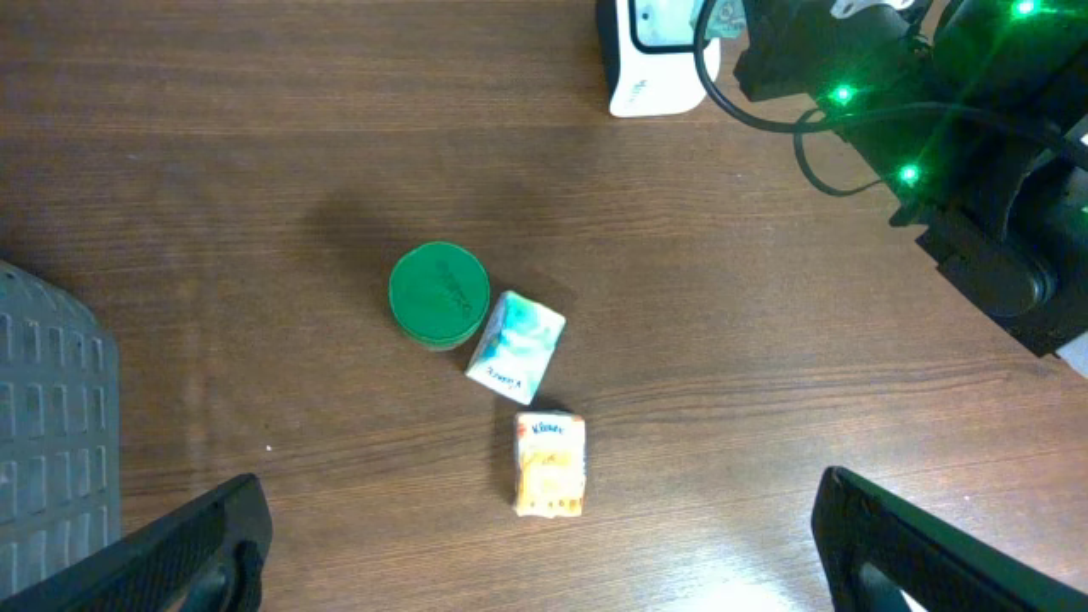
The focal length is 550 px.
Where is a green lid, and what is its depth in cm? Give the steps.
Pixel: (439, 289)
Edge pixels: (403, 257), (475, 329)
Apparent size = √((475 − 403)² + (329 − 257)²) = 102 px
Real size ≈ 6.6 cm
Distance from the camera = focal length × real size ÷ apparent size = 550 × 6.6 ÷ 102 = 35.6 cm
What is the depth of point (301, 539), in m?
0.397
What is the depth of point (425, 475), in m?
0.421
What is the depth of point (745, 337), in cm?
49.3
